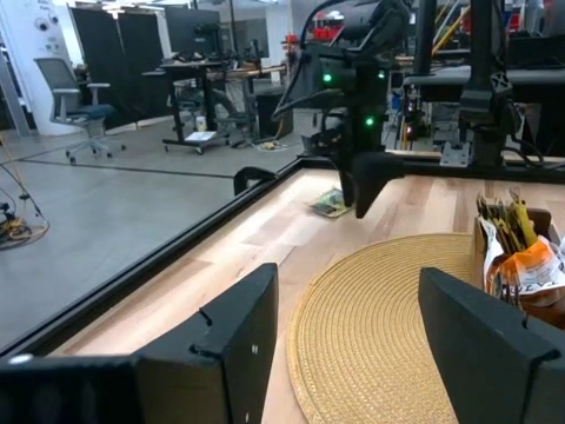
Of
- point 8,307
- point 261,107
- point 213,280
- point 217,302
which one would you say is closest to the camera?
point 217,302

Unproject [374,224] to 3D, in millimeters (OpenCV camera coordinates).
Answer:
(129, 17, 522)

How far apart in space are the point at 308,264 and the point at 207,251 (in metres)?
0.136

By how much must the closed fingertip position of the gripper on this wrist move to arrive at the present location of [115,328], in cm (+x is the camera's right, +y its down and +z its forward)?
(-17.8, 9.1, 26.9)

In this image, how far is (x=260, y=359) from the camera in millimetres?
85

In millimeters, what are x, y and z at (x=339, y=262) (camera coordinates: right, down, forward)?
(66, 58, 435)

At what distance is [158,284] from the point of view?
439 millimetres

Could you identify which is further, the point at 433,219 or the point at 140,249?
the point at 140,249

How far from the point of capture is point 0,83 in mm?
4048

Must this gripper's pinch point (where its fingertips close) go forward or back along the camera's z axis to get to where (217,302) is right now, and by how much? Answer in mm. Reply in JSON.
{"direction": "back", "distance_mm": 26}

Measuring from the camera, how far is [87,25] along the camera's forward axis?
12.957ft

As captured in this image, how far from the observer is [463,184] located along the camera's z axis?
619 millimetres

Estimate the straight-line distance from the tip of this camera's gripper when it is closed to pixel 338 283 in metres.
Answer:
0.297

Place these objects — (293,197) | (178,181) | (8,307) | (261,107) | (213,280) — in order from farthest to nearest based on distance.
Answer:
(261,107), (178,181), (8,307), (293,197), (213,280)

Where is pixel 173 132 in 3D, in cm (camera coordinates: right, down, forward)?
(-128.3, -94.6, 468.4)

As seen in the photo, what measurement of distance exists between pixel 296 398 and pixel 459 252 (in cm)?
26.0

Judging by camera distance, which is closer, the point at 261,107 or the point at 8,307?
the point at 8,307

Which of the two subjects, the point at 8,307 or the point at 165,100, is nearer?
the point at 8,307

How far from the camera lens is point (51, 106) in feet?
14.198

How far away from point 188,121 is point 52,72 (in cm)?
135.2

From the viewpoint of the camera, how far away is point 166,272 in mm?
459

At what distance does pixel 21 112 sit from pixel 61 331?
474.1 cm

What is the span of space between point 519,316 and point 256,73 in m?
4.377

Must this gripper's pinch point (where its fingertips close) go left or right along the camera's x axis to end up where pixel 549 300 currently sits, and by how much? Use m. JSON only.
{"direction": "right", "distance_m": 0.165}

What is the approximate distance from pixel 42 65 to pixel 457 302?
4708 millimetres

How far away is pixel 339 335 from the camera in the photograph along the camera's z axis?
328mm

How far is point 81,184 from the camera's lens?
3.288 metres
